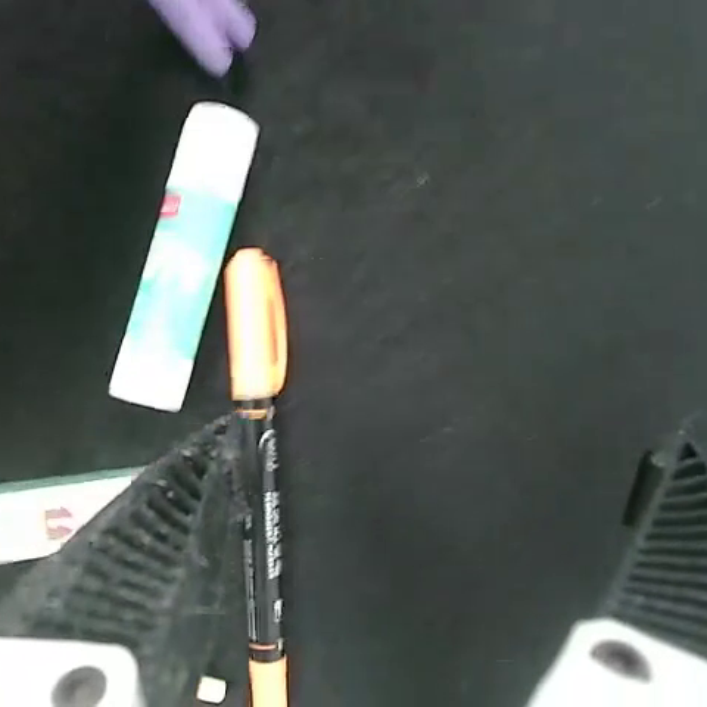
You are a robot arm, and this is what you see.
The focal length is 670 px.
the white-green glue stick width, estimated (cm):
2.0
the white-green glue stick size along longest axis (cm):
8.7
